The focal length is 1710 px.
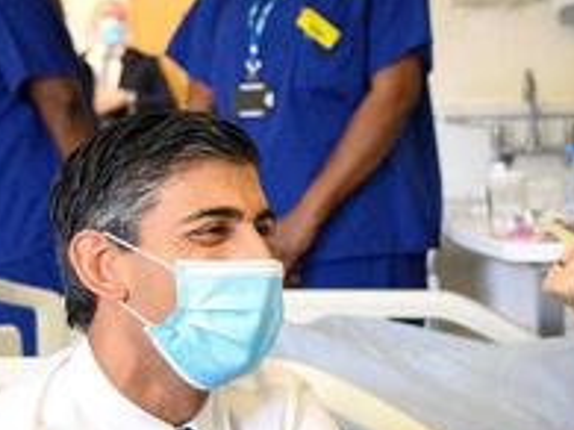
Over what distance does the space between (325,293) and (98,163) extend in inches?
46.8

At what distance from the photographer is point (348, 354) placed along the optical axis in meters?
2.48

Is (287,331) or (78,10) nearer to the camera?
(287,331)

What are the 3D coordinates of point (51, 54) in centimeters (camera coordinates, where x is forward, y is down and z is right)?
(356, -32, -47)

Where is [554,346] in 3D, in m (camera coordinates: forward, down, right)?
(2.53, 0.20, 0.40)

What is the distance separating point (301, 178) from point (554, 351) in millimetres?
880

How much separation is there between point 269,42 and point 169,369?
167cm

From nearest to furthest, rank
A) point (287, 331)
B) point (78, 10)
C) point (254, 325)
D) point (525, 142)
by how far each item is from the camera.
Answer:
point (254, 325) < point (287, 331) < point (525, 142) < point (78, 10)

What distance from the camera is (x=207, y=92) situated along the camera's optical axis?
347cm

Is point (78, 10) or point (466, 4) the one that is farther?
point (78, 10)

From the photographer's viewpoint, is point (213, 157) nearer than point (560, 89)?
Yes

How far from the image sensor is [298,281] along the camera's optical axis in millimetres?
3250

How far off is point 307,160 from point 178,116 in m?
1.53

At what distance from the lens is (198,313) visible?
1647mm

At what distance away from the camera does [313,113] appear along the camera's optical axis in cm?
325

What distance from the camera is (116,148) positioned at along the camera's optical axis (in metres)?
1.73

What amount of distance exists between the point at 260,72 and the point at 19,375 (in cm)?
136

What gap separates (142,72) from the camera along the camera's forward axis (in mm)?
6375

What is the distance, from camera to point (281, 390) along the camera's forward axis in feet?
5.71

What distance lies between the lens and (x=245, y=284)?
1.67 metres

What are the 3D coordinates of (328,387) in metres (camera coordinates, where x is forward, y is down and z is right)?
(2.07, 0.21, 0.05)

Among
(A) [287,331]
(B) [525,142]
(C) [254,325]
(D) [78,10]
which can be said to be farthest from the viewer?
(D) [78,10]

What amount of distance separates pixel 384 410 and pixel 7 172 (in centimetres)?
173
